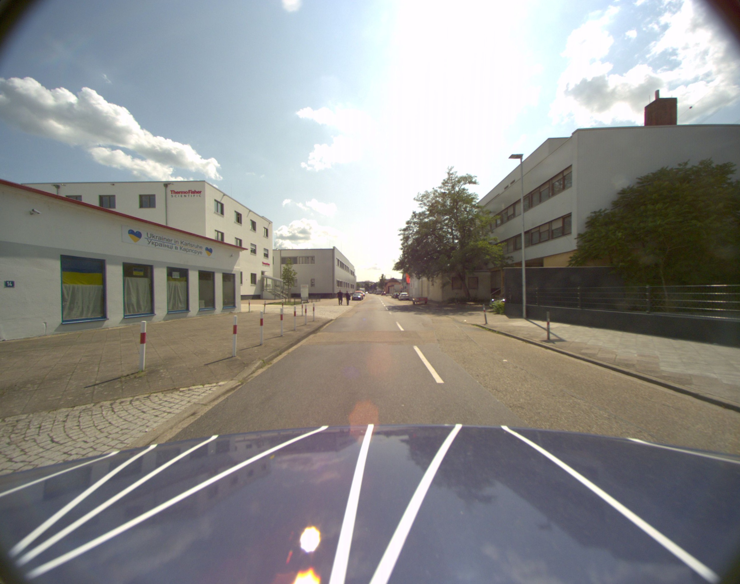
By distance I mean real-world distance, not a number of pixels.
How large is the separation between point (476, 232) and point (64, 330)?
2776 cm

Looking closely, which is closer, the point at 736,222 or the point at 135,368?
the point at 135,368

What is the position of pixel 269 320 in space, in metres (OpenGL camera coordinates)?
(-5.56, -1.39, -14.11)

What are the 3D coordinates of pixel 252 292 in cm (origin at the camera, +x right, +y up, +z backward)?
(-1785, 36, -3905)

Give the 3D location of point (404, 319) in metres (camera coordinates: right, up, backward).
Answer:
(1.93, -1.43, -15.03)

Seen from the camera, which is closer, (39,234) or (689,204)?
(39,234)

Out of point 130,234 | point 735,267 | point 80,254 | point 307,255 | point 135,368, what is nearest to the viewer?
point 135,368

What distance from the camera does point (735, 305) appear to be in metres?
14.3

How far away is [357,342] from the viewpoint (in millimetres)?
8638

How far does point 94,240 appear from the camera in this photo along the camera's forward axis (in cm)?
967

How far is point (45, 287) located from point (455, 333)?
1409 cm

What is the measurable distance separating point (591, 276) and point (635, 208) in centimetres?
547

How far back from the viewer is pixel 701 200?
14103 millimetres

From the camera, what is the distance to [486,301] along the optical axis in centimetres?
2956

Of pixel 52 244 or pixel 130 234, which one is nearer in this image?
pixel 52 244

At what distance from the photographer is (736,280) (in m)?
14.7

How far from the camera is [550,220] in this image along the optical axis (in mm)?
20470

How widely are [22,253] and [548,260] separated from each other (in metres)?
28.1

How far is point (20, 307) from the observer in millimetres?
7772

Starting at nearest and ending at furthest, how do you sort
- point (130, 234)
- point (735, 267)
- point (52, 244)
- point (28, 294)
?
point (28, 294), point (52, 244), point (130, 234), point (735, 267)

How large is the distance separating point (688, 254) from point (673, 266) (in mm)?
806

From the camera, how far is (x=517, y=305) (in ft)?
50.8

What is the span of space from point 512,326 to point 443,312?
349 inches
